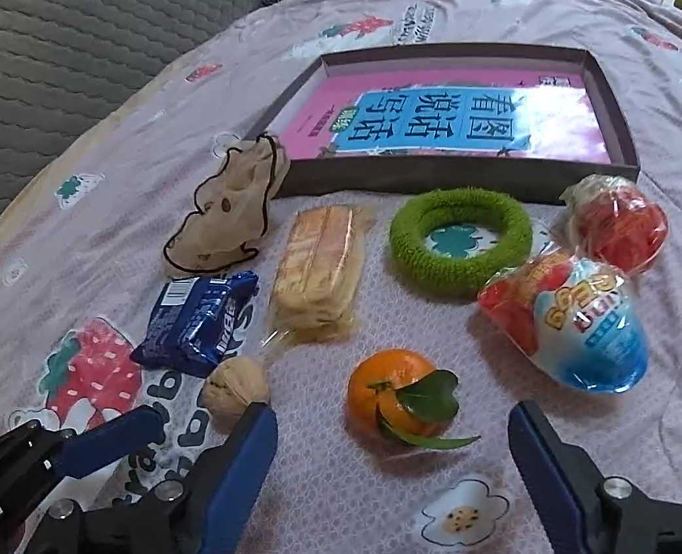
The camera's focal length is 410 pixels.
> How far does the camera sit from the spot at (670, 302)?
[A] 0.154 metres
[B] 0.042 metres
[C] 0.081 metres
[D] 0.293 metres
[A]
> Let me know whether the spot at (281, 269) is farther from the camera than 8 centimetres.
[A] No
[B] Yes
[B]
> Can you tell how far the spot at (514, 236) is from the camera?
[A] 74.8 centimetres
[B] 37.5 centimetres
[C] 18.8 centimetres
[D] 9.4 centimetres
[C]
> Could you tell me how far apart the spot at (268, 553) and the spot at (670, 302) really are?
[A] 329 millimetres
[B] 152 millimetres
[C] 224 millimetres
[C]
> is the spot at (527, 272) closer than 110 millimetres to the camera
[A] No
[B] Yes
[A]
